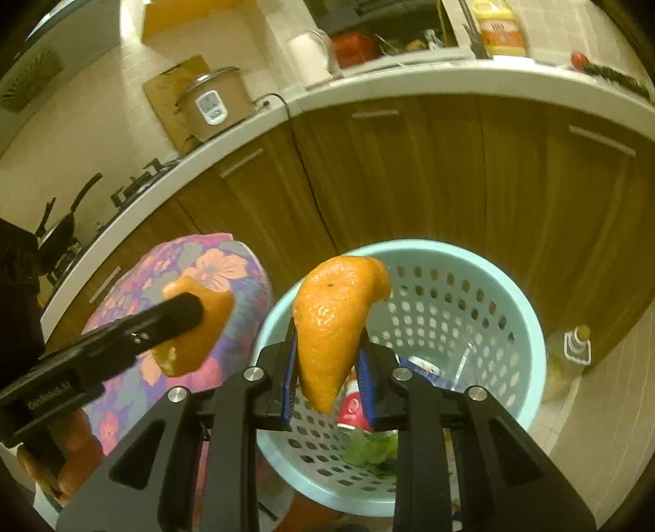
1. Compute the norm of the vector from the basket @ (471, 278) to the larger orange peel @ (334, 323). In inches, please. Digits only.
7.9
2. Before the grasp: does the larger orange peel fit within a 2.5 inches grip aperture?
Yes.
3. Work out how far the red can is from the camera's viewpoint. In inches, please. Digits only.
11.5
